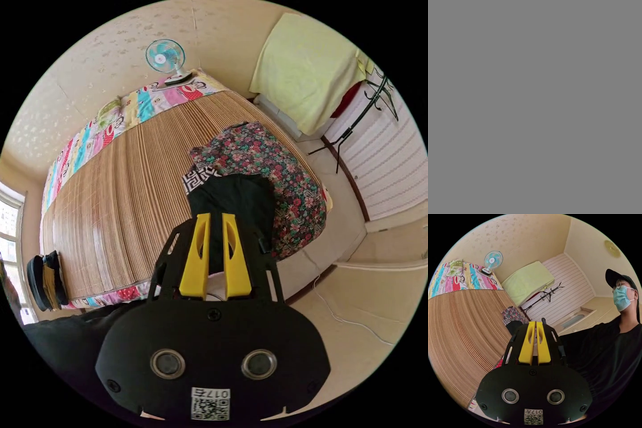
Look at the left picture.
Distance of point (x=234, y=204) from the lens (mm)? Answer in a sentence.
The camera is separated from point (x=234, y=204) by 393mm.
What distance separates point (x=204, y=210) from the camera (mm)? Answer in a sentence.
Seen from the camera, point (x=204, y=210) lies at a depth of 410mm.
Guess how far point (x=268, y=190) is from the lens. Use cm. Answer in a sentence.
In this image, the depth of point (x=268, y=190) is roughly 38.4cm.
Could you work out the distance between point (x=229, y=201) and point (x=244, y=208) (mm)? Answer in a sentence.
The straight-line distance between point (x=229, y=201) and point (x=244, y=208) is 55mm.
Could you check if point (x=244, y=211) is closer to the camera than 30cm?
No
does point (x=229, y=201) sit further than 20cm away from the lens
Yes
